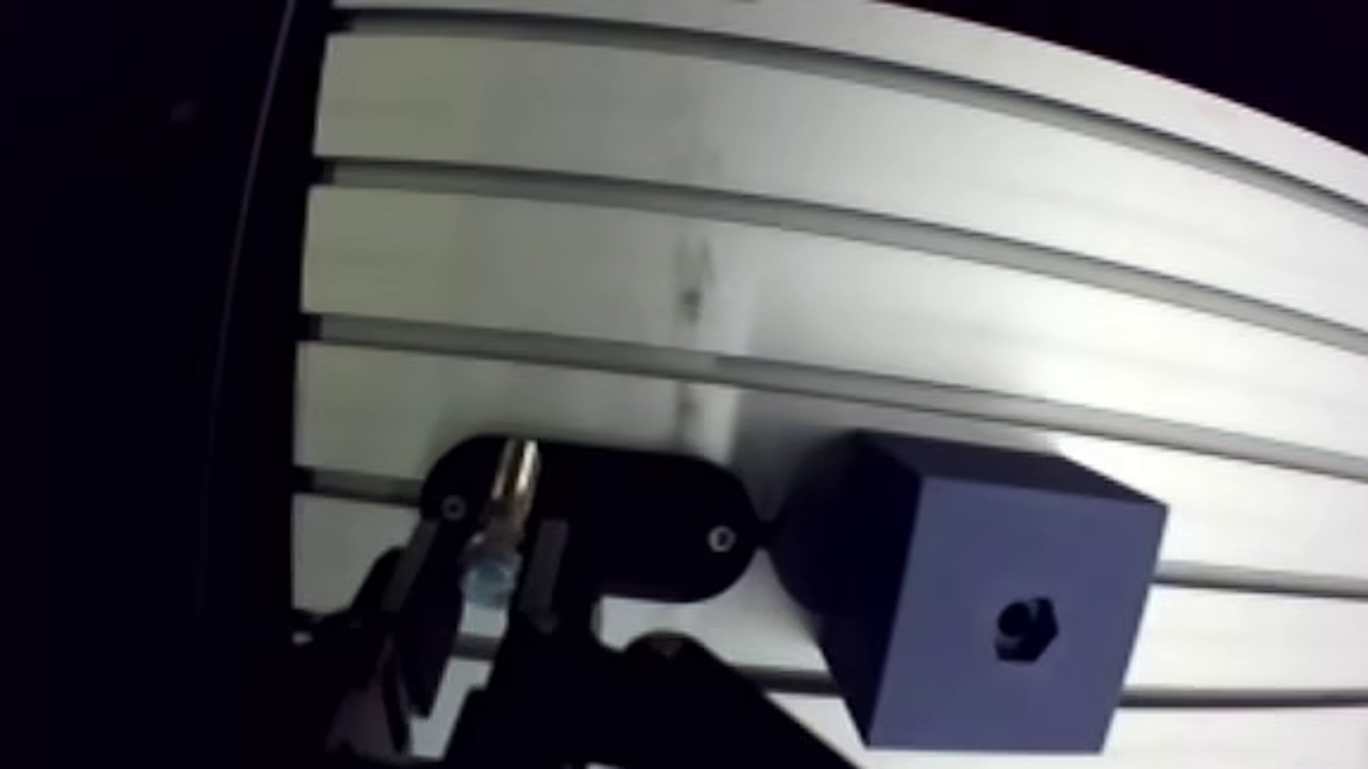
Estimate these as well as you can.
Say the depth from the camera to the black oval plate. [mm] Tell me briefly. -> About 276 millimetres from the camera.
